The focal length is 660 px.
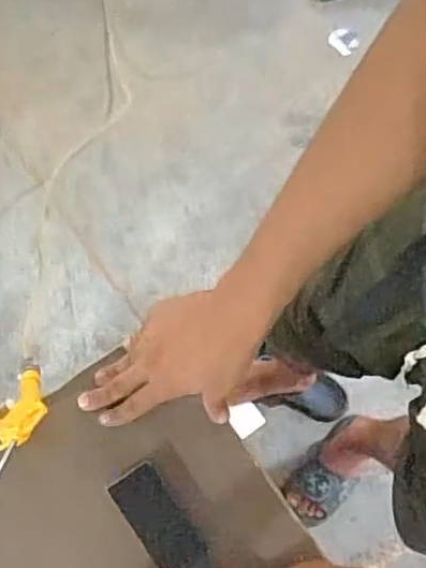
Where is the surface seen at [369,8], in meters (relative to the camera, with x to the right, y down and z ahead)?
(0.463, -0.815, 2.113)

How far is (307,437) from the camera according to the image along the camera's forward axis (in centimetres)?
158.9

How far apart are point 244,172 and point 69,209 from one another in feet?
1.73

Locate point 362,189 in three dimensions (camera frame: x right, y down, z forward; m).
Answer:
(0.104, -0.065, 0.482)

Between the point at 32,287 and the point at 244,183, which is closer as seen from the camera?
the point at 32,287

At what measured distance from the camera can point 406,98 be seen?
1.469 feet

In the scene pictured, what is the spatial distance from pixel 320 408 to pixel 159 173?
31.00 inches

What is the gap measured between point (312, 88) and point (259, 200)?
37.0cm

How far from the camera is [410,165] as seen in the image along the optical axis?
46.8 cm

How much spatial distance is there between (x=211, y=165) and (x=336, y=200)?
147.8 centimetres

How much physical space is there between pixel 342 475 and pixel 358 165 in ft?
3.89

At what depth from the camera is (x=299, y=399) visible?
160.5cm

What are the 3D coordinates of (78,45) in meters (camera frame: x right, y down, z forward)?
(-0.417, -0.727, 2.093)

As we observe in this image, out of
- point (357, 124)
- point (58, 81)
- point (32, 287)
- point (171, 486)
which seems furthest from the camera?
point (58, 81)

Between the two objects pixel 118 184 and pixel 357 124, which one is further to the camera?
pixel 118 184

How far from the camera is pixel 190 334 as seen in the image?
58.9 centimetres

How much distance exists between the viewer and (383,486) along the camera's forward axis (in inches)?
61.41

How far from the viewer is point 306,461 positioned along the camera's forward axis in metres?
1.55

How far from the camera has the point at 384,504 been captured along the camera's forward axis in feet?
5.14

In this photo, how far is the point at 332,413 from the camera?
1.62 meters

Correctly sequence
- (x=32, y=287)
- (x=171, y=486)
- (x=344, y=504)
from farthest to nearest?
(x=32, y=287), (x=344, y=504), (x=171, y=486)

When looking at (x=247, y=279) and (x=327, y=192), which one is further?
(x=247, y=279)

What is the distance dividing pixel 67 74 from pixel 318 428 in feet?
4.04
